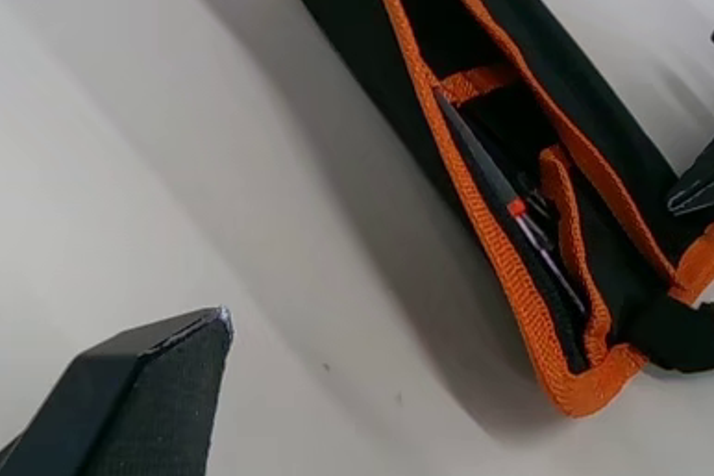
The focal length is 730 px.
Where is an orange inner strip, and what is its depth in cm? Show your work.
Location: (555, 176)
Edges: (549, 149), (605, 357)
Size in pixels = sqrt((605 - 549)^2 + (357 - 149)^2) = 215 px
Real size ≈ 6.3 cm
Depth = focal length * real size / size in pixels = 730 * 6.3 / 215 = 21.4 cm
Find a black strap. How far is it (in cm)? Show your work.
Location: (670, 332)
Edges: (671, 370), (683, 304)
Size in pixels = sqrt((683 - 671)^2 + (370 - 304)^2) = 67 px
Real size ≈ 1.9 cm
Depth = focal length * real size / size in pixels = 730 * 1.9 / 67 = 20.7 cm
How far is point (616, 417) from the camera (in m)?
0.188
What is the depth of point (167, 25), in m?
0.201
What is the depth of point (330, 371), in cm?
15.9
